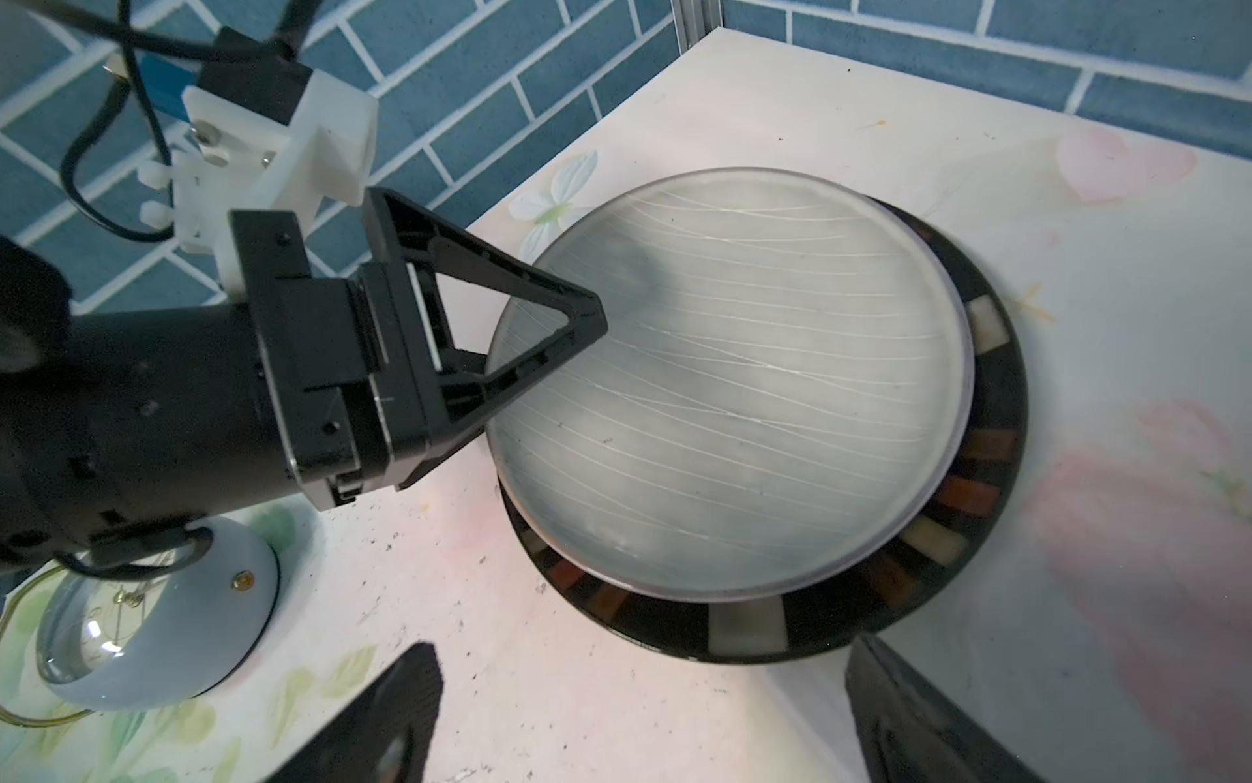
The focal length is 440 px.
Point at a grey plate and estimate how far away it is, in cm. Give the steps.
Location: (737, 444)
Opposite edges: (674, 600), (800, 175)
Span in pixels = √((800 − 674)² + (600 − 175)²) = 443 px
Actual span ≈ 19.5 cm
Distance = focal length × actual span ÷ span in pixels = 440 × 19.5 ÷ 443 = 19.4 cm
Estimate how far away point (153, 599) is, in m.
0.206
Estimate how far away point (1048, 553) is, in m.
0.156
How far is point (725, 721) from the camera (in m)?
0.162
